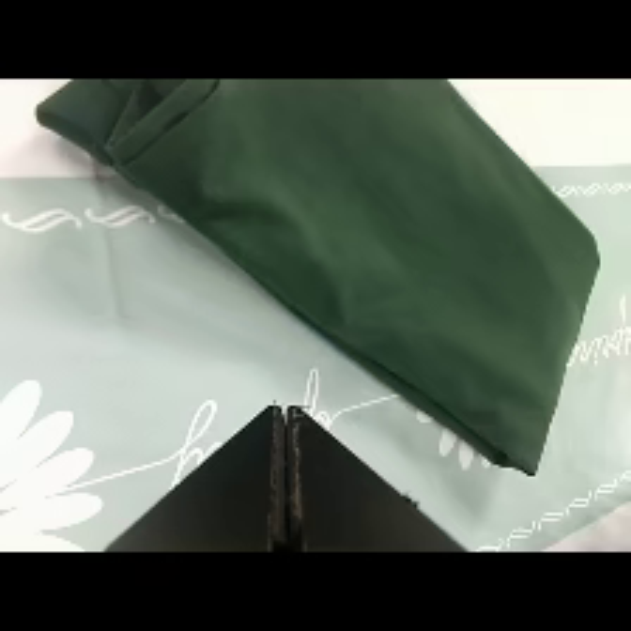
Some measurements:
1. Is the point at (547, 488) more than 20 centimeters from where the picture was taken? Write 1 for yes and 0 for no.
1
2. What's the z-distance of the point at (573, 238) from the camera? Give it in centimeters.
48.7
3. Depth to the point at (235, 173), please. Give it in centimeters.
31.9
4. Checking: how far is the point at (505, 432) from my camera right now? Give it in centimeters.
42.1
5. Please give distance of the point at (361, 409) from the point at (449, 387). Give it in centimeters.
6.0
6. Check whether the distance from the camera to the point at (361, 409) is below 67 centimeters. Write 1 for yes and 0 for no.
1
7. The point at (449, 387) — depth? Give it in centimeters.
40.0
